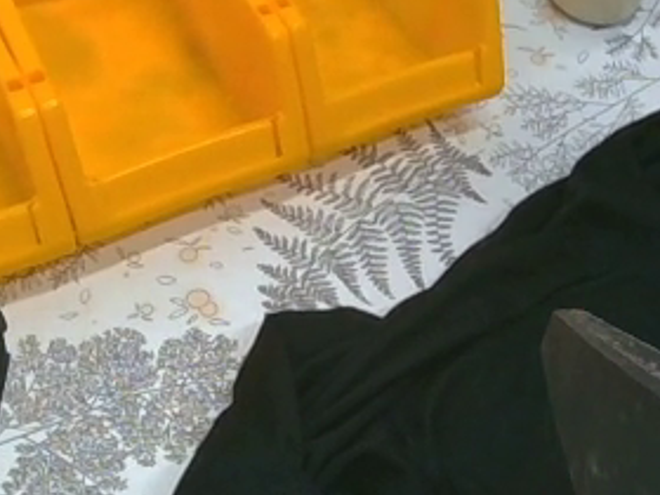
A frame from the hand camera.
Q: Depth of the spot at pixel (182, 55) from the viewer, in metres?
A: Approximately 0.504 m.
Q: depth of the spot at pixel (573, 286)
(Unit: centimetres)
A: Approximately 45.0 cm.
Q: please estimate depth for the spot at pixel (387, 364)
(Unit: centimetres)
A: Approximately 41.1 cm.
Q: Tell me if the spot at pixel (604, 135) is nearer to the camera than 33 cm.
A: No.
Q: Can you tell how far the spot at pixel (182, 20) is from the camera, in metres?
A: Approximately 0.514 m.
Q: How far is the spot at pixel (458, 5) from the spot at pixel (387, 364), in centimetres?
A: Approximately 20.3 cm.
